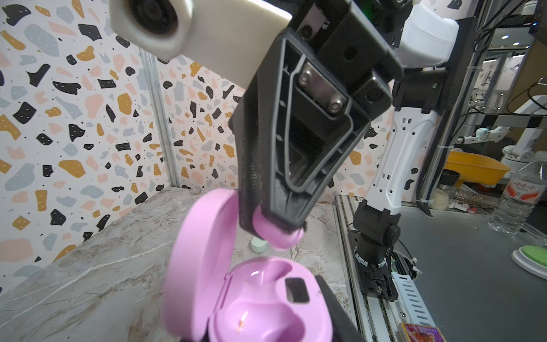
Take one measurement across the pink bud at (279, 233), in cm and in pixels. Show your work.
True size: about 2.0 cm
Opposite edges: (252, 218), (297, 243)
Size in pixels = sqrt((297 - 252)^2 + (243 - 218)^2) = 51 px
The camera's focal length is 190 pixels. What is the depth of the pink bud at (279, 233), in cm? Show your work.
Depth = focal length * true size / size in pixels = 190 * 2.0 / 51 = 7.5 cm
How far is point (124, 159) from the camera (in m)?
0.661
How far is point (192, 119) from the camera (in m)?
0.776
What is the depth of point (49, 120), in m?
0.464
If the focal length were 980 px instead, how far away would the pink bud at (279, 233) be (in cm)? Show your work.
Depth = focal length * true size / size in pixels = 980 * 2.0 / 51 = 38.4 cm
